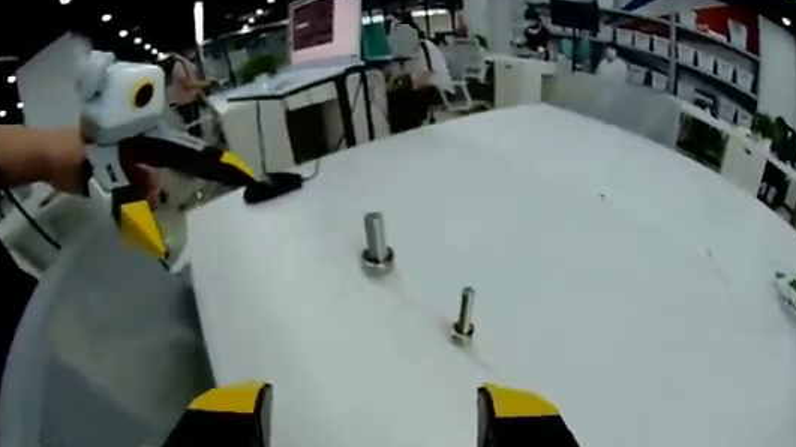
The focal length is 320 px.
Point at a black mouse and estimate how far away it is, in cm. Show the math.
Position in the image: (275, 185)
Edges: (243, 196), (299, 174)
Span in the image = √((299 − 243)² + (196 − 174)²) = 60 px
Real span ≈ 10.9 cm
Depth = focal length × real span ÷ span in the image = 320 × 10.9 ÷ 60 = 58.1 cm
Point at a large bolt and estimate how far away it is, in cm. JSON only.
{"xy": [377, 255], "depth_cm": 33.8}
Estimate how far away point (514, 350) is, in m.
0.241
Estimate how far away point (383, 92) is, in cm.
215.0
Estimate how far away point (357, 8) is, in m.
0.657
